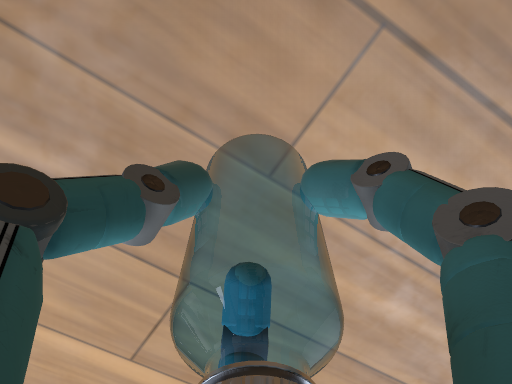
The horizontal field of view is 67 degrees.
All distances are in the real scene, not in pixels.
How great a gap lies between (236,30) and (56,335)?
1.124 feet

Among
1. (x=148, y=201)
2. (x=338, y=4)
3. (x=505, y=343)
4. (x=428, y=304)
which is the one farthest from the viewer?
(x=428, y=304)

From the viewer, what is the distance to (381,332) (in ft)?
1.25

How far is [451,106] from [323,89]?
9.0cm

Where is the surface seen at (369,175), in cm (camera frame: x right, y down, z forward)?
(3.8, -0.5, 12.9)

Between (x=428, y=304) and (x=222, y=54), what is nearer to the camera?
(x=222, y=54)

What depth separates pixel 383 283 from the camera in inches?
13.80

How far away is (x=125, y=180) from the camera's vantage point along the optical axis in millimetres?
118

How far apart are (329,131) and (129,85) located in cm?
14.2

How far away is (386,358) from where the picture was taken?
0.40 m

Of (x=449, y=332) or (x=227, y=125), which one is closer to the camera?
(x=449, y=332)

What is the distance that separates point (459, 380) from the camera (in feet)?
0.23

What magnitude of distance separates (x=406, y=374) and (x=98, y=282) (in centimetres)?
32.9

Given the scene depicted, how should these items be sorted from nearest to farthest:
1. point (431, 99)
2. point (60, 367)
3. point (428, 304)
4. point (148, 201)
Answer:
point (148, 201)
point (431, 99)
point (428, 304)
point (60, 367)

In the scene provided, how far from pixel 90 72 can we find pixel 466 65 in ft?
0.81

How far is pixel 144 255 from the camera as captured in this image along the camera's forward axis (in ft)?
1.11

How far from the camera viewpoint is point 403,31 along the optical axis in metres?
0.24

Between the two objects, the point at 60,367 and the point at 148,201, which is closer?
the point at 148,201

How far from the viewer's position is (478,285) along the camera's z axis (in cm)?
7.7

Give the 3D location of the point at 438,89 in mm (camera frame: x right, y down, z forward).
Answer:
(123, -69, 263)

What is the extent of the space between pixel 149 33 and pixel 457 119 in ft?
0.71

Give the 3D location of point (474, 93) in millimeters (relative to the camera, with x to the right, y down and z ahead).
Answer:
(148, -67, 264)

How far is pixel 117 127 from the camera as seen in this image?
0.28m
